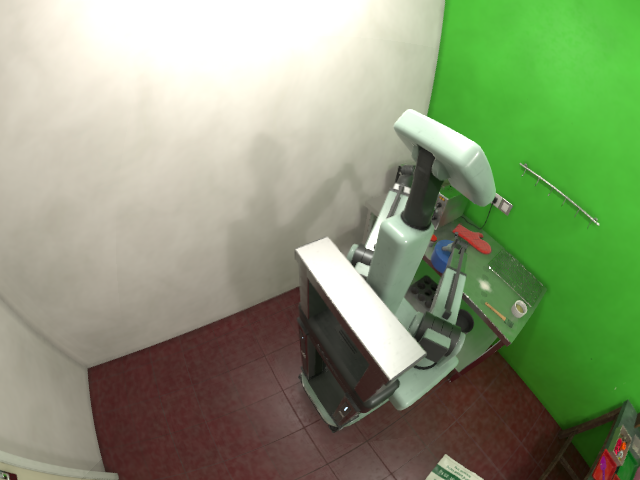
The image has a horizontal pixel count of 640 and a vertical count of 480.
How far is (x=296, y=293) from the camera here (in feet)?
7.096

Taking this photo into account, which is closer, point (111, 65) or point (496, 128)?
point (111, 65)

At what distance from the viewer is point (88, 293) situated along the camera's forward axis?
112.0cm

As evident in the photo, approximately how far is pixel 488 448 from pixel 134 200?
270.6cm

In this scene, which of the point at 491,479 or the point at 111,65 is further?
the point at 491,479

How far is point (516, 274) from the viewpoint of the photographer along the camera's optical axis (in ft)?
4.235

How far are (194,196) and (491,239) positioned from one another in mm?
1876

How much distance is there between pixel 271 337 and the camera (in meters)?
1.862

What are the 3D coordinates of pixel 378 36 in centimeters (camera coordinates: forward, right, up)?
(109.6, 32.1, 111.8)

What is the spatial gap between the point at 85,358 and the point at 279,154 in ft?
7.321

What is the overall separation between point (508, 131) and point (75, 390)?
351.9cm

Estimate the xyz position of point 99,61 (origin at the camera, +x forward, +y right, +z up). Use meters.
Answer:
(0.566, -0.847, 0.686)

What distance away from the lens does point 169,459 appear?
1090 millimetres

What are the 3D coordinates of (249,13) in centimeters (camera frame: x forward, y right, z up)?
(76.3, -29.4, 94.4)

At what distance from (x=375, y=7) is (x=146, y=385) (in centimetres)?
288.6

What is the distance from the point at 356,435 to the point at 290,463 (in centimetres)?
46.6

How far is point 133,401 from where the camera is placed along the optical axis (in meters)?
1.336

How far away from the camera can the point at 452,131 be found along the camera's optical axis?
1.153 feet

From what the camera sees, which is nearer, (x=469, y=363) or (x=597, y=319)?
(x=597, y=319)

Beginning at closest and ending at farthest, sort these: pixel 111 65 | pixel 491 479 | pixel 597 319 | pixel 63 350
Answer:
1. pixel 111 65
2. pixel 597 319
3. pixel 491 479
4. pixel 63 350

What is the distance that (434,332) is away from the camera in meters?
0.666

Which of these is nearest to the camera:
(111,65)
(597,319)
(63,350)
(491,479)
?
(111,65)

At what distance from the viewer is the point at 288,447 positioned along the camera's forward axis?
127.9cm
